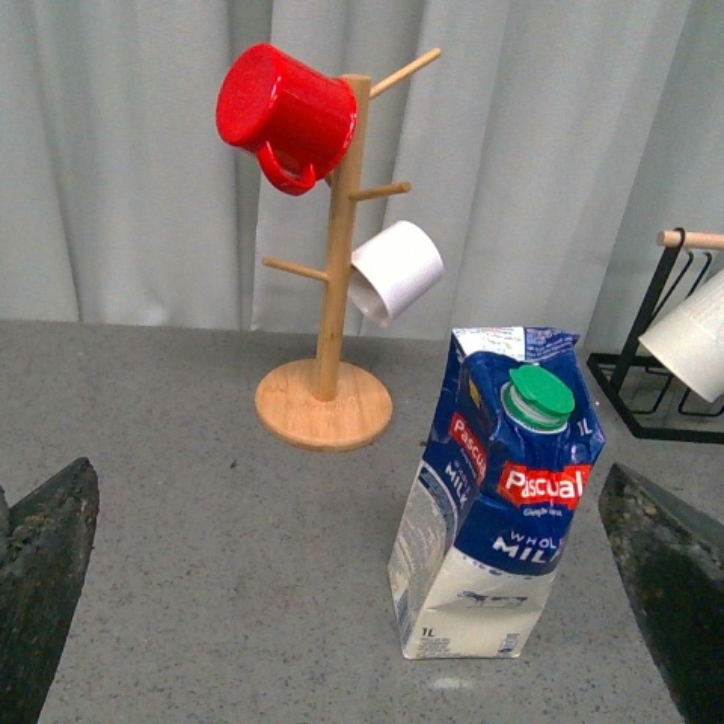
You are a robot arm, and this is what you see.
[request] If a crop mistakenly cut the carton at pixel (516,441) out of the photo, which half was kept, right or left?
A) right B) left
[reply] B) left
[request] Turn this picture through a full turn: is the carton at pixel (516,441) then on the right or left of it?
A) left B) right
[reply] B) right
